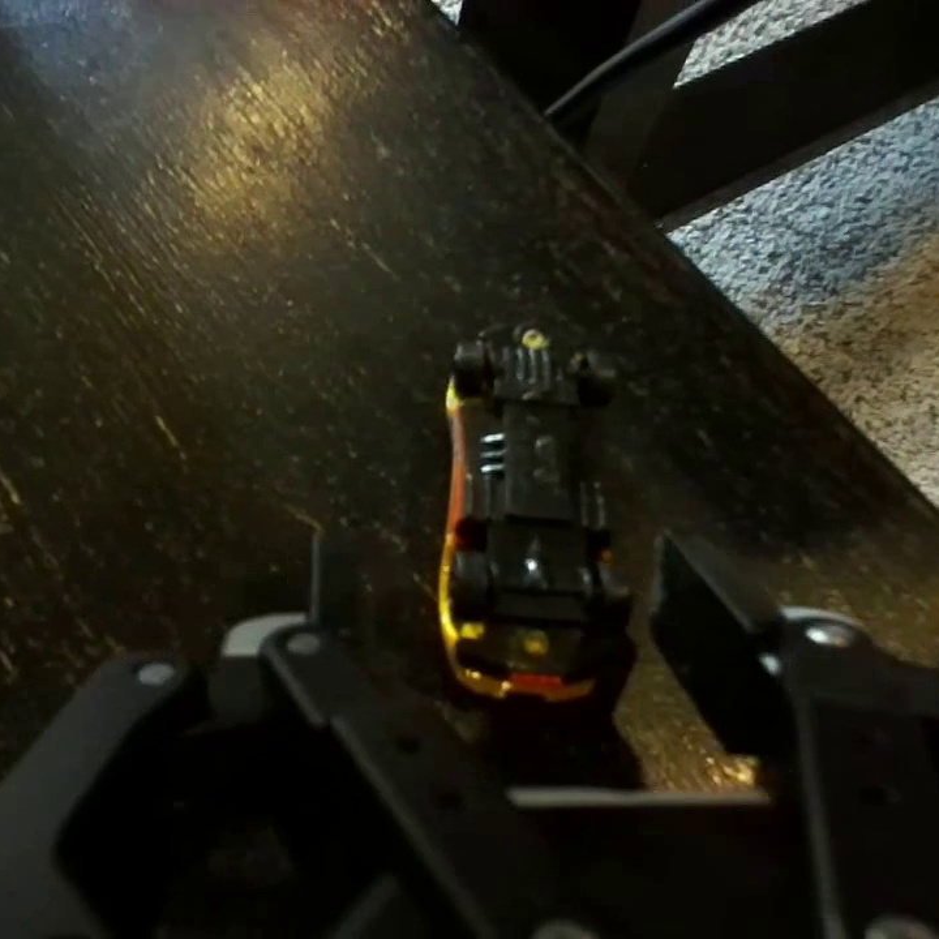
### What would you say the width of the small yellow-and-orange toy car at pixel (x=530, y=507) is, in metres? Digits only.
0.028

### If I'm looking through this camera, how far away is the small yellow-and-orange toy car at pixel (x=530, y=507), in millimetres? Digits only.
166

